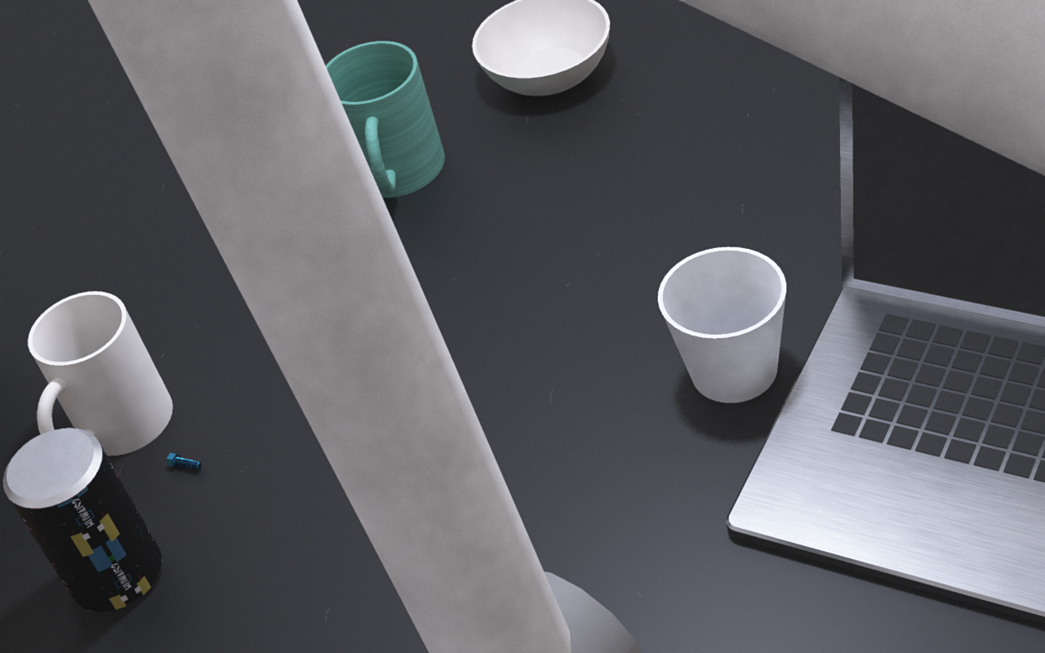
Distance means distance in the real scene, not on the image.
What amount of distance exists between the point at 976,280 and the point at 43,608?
26.53 inches

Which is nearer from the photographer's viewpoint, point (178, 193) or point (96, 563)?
point (96, 563)

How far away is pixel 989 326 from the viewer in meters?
1.171

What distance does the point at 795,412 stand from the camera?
45.32 inches

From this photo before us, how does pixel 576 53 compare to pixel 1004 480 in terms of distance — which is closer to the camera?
pixel 1004 480

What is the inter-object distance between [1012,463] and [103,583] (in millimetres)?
595

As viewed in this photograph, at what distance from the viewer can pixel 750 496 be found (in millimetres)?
1109

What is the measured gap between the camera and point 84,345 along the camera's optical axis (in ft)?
4.180

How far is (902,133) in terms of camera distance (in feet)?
3.686

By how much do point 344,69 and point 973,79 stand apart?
3.258 ft

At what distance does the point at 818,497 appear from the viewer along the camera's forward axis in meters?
1.098

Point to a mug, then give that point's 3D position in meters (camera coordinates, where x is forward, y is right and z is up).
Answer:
[390, 118], at (1.356, -0.104, 0.164)

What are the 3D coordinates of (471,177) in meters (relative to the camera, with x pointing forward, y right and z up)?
(1.408, -0.042, 0.122)

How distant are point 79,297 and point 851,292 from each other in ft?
1.822

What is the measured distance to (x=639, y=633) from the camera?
1.067 m

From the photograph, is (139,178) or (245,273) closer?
(245,273)

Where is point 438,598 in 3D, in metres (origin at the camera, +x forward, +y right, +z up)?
(0.807, -0.039, -0.128)

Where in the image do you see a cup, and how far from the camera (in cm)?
[723, 308], 120.5 cm

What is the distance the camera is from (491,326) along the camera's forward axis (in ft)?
4.206
